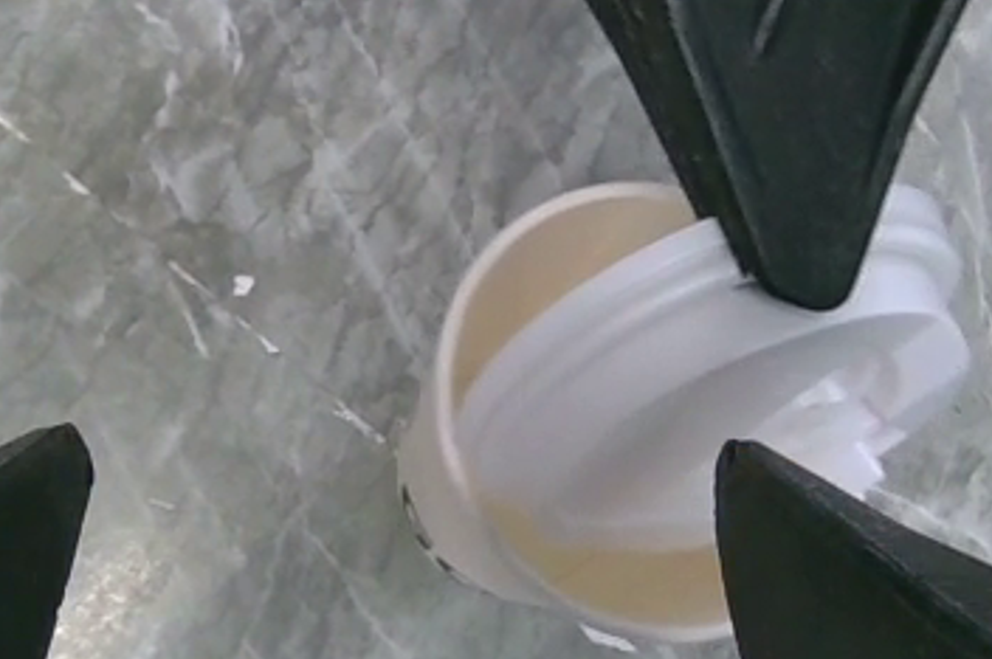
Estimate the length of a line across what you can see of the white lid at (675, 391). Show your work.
Actual size ~ 7.7 cm
Edges: (465, 459), (945, 305)
Apparent size = sqrt((945 - 465)**2 + (459 - 305)**2) = 504 px
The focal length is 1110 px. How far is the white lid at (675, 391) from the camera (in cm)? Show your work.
Distance from the camera = focal length * actual size / apparent size = 1110 * 7.7 / 504 = 17.0 cm
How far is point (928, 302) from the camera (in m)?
0.165
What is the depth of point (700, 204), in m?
0.156
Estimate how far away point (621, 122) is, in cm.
34.3
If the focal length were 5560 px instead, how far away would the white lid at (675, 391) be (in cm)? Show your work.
Distance from the camera = focal length * actual size / apparent size = 5560 * 7.7 / 504 = 84.9 cm
